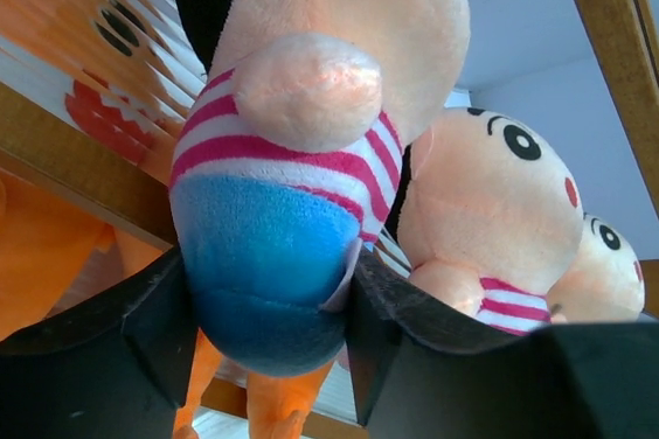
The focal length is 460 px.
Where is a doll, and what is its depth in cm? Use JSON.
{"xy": [488, 232], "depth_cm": 19.8}
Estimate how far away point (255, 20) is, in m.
0.115
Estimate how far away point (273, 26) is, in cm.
11.3
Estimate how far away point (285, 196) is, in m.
0.109
